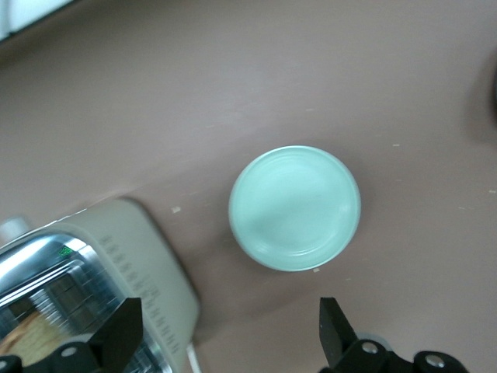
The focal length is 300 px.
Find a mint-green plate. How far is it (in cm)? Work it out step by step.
Location: (296, 198)
Opposite edges: (229, 208), (359, 208)
Size in the image = 359 - 229 = 130 px
Real size ≈ 20.3 cm
Depth = focal length × real size / size in the image = 300 × 20.3 / 130 = 46.8 cm
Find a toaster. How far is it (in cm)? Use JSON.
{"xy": [70, 271], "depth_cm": 31.5}
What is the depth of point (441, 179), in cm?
48.3
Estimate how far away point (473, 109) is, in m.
0.465
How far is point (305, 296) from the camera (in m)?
0.517
